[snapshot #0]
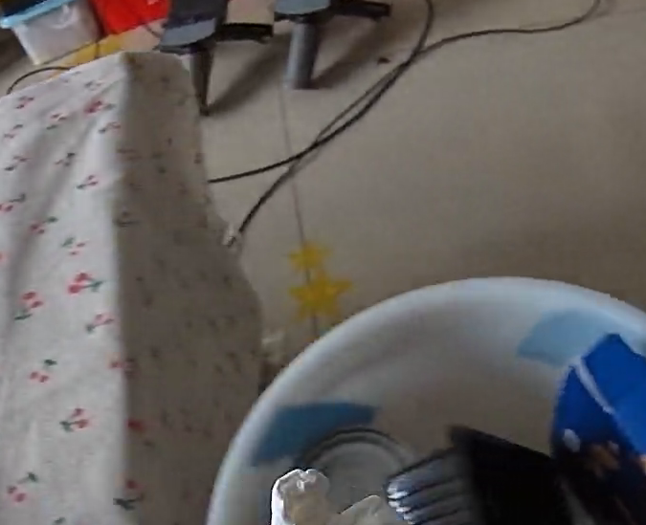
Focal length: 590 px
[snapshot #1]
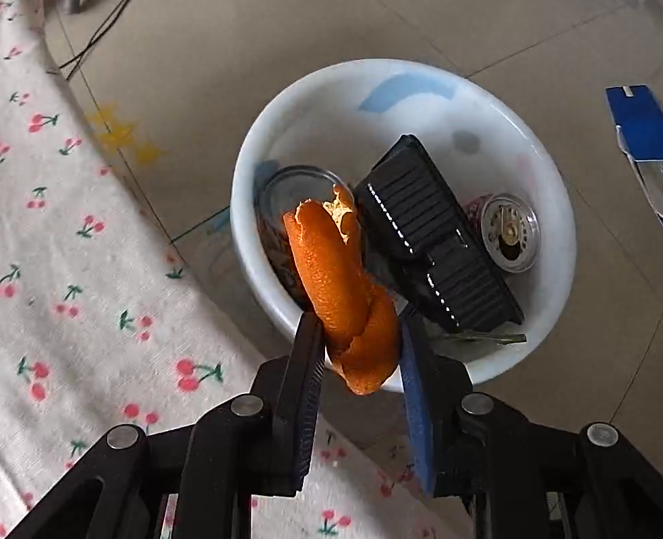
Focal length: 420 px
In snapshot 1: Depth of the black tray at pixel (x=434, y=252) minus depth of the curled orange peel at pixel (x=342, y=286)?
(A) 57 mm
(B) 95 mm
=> (B)
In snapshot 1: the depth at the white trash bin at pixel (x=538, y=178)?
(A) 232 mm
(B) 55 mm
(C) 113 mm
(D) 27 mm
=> (A)
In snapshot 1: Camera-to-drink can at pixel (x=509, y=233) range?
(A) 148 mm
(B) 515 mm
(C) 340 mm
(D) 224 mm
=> (D)
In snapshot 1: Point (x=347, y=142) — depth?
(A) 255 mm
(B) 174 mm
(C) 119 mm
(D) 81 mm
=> (A)
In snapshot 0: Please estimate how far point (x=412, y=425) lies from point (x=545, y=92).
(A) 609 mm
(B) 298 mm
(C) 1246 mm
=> (A)
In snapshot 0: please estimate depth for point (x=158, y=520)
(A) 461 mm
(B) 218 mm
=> (B)
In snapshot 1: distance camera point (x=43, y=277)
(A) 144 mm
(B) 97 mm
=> (A)
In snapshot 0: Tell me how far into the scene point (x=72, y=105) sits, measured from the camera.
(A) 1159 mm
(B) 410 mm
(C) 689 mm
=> (B)
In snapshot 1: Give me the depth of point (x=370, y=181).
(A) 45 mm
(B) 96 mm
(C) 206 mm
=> (C)
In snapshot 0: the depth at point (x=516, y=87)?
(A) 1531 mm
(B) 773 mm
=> (B)
